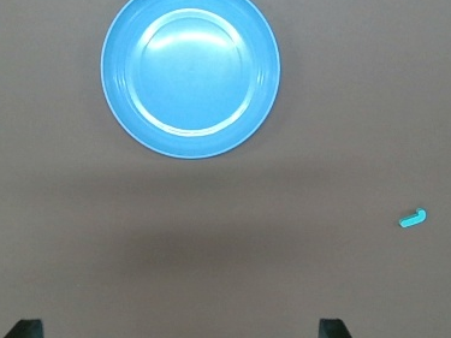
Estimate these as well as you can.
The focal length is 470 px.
Looking down the gripper's axis, how far ahead of the tips is the blue plate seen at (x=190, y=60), in centimetres? Return JSON.
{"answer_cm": 37.8}
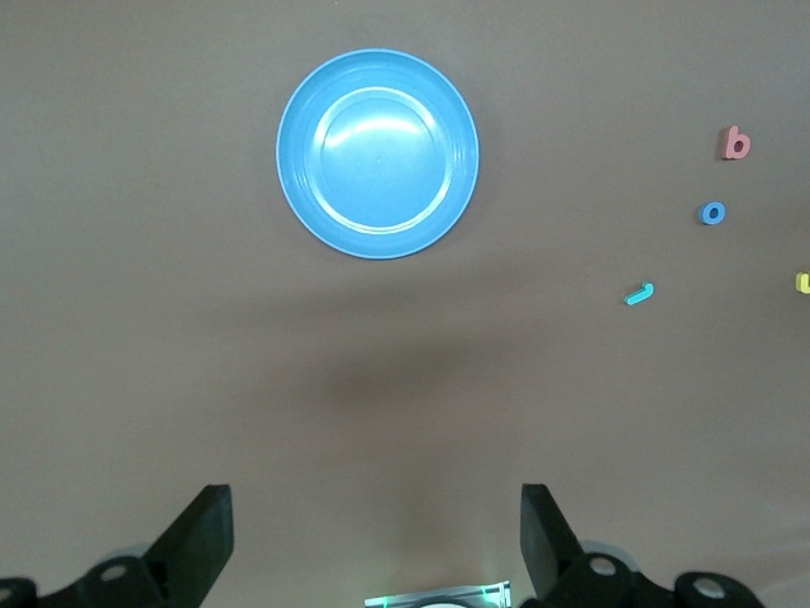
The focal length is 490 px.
Looking down the gripper's axis, how far ahead of the tips is the blue plate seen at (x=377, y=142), in centimetres? Return JSON.
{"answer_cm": 34.6}
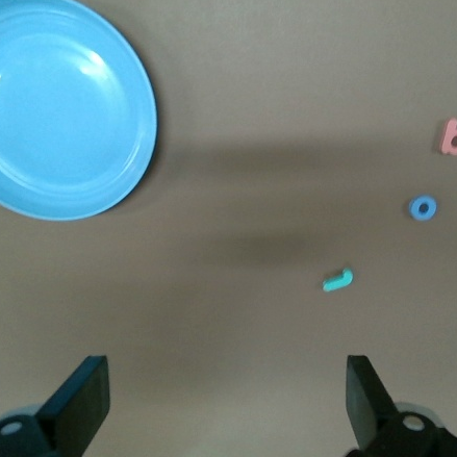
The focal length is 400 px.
Looking down the gripper's axis, how far ahead of the tips is the blue plate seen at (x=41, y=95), in centimetres? Return JSON.
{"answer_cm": 21.4}
